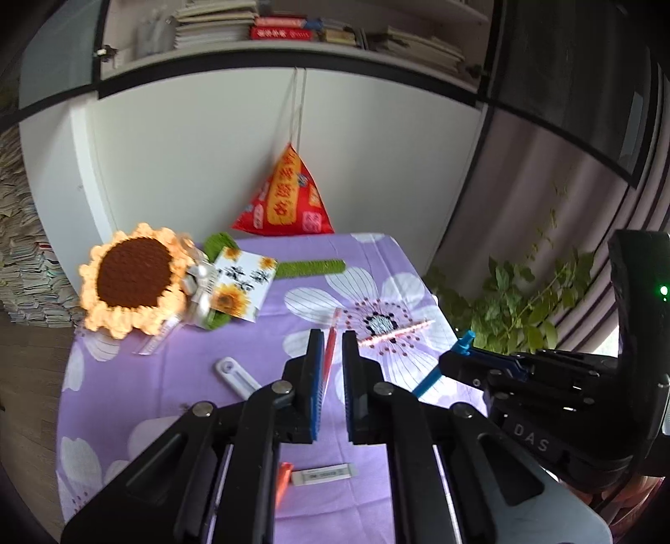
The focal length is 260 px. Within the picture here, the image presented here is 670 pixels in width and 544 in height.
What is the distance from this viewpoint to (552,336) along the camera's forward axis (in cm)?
44.0

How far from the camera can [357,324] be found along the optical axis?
348 mm

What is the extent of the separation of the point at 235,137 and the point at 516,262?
0.82 m

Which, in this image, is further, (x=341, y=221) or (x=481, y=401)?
(x=341, y=221)

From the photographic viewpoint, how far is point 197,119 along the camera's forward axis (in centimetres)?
42.5

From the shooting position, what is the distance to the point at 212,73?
0.36m

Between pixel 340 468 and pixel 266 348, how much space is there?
0.545 feet

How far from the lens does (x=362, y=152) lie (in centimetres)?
59.7

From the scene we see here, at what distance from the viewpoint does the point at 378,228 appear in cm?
78.5

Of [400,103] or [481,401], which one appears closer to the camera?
[481,401]

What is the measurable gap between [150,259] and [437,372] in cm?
35.9

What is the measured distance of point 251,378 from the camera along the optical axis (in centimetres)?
25.3

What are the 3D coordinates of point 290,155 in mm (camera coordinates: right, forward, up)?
(-97, 492, 245)

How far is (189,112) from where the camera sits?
15.96 inches

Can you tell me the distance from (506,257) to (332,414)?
27.50 inches

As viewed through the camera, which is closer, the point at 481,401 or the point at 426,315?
the point at 481,401

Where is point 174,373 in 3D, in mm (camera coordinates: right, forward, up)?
(-194, 247, -120)
